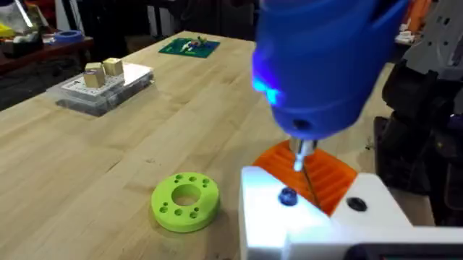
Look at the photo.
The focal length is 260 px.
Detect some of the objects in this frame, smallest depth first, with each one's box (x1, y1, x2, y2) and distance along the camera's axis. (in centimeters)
1. lime green ring: [151, 172, 219, 233], 31.7 cm
2. clear plastic case: [46, 63, 153, 116], 54.2 cm
3. wooden cube: [83, 69, 105, 88], 55.0 cm
4. wooden cube: [85, 62, 103, 71], 57.2 cm
5. wooden cube: [103, 58, 124, 76], 59.9 cm
6. blue tape roll: [54, 30, 83, 43], 131.4 cm

